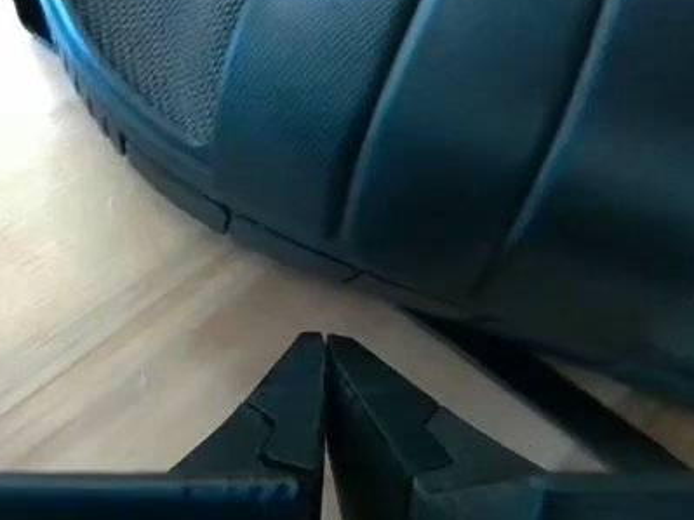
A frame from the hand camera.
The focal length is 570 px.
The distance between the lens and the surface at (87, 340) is 4.2 inches.
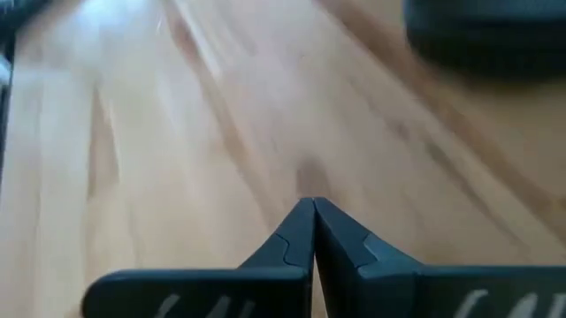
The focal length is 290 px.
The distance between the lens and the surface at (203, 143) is 7.3 inches.
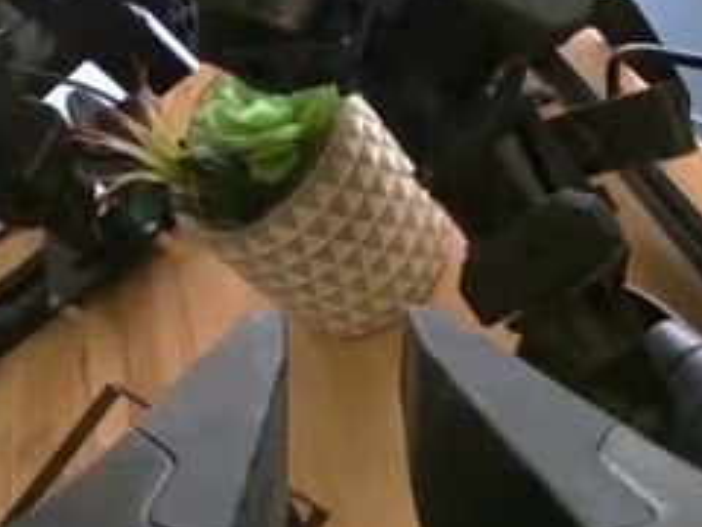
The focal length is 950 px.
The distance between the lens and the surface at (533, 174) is 15.5 inches.
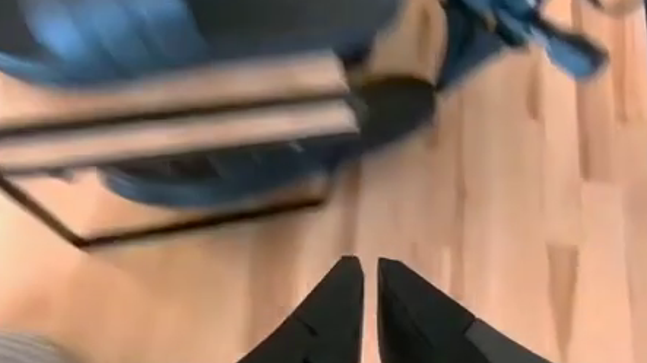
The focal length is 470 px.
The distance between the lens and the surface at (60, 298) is 14.2 inches.
